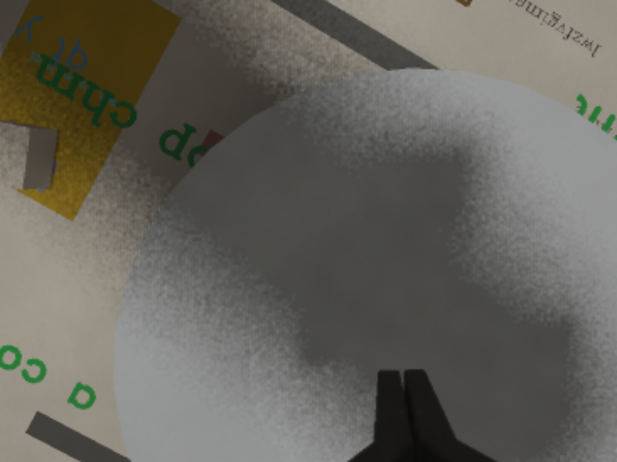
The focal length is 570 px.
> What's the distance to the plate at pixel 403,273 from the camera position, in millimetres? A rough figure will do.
Maybe 228 millimetres.
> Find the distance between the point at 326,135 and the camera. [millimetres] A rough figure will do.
Close to 214 millimetres.
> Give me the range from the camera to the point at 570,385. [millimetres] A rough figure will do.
The point at 570,385 sits about 230 millimetres away.
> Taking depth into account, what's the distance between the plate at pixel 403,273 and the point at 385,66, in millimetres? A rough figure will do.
About 84 millimetres.
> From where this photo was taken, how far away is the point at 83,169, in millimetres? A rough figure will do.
235 millimetres.
